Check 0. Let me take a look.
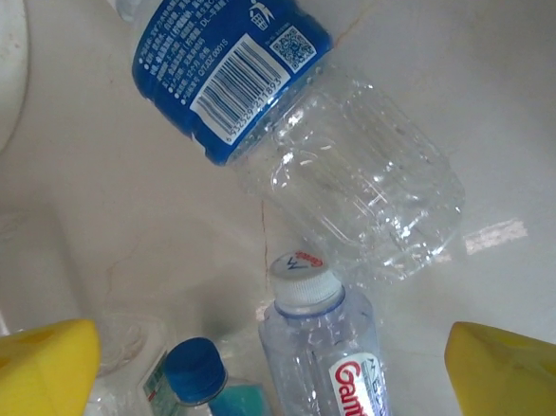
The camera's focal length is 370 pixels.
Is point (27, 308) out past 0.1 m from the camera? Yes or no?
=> Yes
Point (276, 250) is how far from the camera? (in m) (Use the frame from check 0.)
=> 0.201 m
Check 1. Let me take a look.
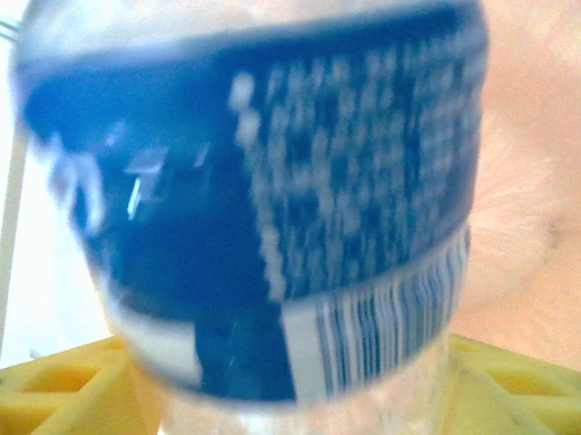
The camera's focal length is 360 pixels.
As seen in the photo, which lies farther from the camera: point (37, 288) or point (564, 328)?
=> Point (37, 288)
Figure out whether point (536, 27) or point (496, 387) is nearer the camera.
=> Point (496, 387)
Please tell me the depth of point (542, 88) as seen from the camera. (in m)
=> 0.335 m
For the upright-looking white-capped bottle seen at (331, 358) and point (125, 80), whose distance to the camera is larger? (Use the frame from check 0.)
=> Point (125, 80)
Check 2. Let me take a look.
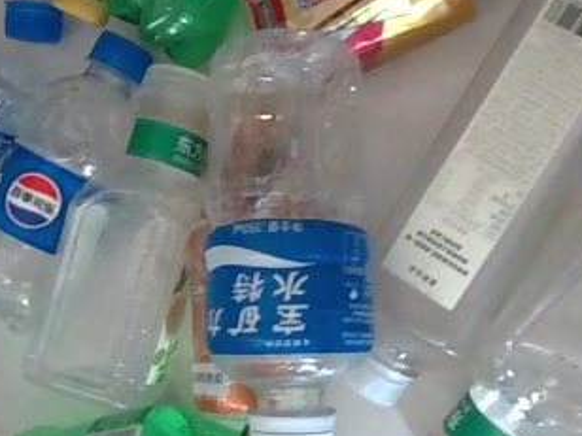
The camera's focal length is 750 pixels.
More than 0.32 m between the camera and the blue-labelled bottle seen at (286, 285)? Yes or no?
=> No
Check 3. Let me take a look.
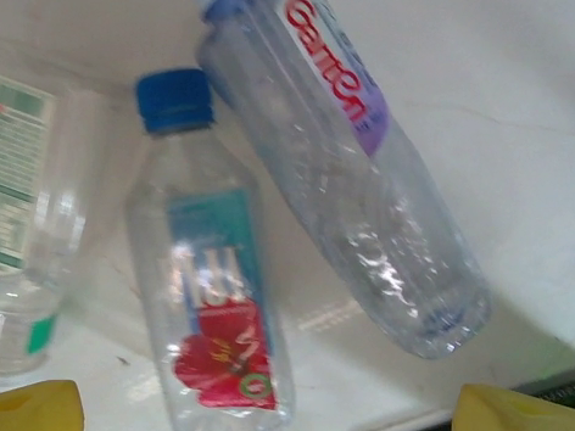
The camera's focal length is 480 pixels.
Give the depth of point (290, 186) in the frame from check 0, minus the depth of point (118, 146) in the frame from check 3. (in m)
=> -0.046 m
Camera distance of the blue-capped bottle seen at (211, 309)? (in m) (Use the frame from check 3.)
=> 0.188 m
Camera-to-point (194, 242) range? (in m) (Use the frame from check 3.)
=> 0.186 m
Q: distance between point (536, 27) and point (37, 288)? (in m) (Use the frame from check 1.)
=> 0.751 m
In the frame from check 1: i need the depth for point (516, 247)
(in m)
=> 0.332 m
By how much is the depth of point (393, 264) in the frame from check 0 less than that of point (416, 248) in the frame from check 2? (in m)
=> 0.103 m
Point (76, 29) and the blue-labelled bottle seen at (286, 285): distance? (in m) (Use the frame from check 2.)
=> 0.244 m
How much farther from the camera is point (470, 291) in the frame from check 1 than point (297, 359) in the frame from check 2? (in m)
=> 0.090 m
